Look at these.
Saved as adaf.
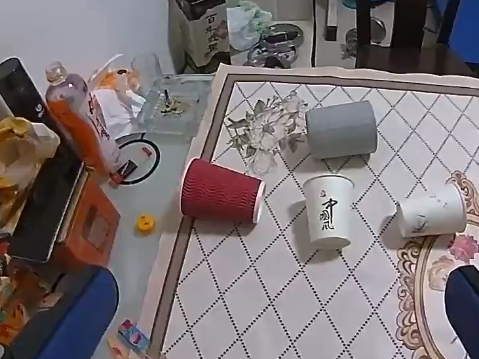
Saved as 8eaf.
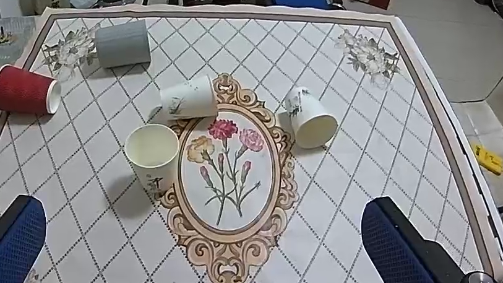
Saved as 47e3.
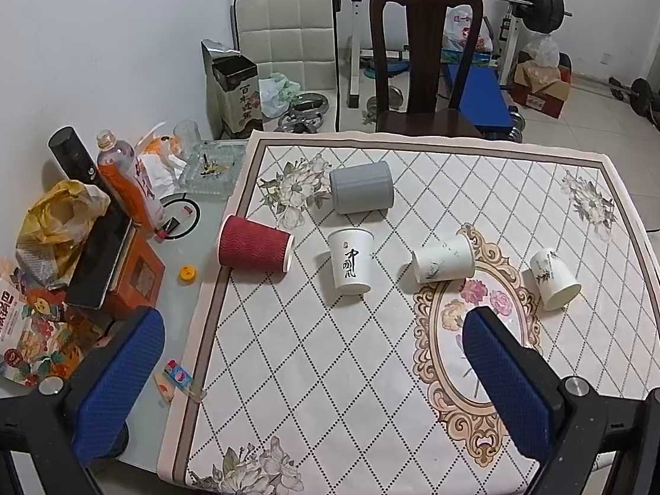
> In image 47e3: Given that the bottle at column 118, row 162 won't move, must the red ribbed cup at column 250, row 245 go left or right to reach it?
Left
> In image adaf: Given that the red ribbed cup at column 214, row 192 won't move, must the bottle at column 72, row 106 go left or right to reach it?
Right
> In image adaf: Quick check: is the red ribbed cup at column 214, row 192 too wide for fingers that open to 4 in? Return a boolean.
False
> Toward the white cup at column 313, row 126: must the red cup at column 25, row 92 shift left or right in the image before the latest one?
Right
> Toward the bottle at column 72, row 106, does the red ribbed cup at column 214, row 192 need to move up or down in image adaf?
Up
